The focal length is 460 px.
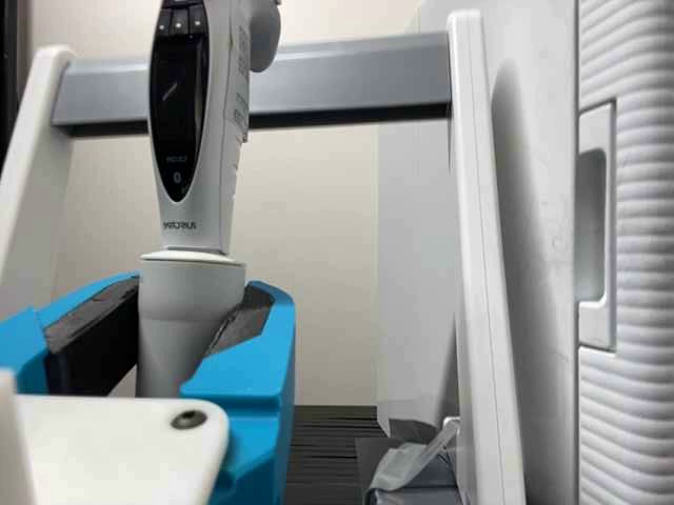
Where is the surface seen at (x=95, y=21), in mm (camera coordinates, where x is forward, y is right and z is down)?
(1005, -521, -502)

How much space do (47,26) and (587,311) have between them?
1.224 meters

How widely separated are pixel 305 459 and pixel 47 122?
45.5 centimetres

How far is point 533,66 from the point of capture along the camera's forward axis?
26.2 centimetres

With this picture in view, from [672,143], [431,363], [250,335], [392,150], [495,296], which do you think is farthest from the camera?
[392,150]

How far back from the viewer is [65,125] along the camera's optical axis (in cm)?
30.2

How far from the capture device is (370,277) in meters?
0.849

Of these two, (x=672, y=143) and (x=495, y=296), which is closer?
(x=672, y=143)

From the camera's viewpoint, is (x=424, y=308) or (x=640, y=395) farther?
(x=424, y=308)

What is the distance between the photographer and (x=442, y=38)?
0.275 metres

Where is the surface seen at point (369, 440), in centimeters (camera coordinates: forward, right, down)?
(36.9, 2.6, 15.0)

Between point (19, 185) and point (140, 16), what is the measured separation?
88.1 cm

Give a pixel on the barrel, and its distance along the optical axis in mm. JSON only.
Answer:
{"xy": [190, 305], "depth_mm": 108}

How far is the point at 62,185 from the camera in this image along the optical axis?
311mm

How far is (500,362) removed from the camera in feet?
0.711

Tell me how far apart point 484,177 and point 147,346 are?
0.192 m

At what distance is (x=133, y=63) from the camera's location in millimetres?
299

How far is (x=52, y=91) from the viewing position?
298 millimetres
